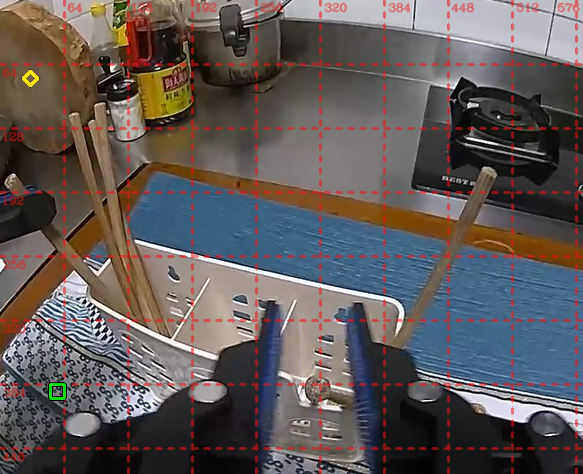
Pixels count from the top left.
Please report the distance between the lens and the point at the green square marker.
I'd estimate 33.3 cm.

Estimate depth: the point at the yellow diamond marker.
The camera is 59.3 cm from the point at the yellow diamond marker.

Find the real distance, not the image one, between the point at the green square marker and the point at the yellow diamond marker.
I'd say 56.0 cm.

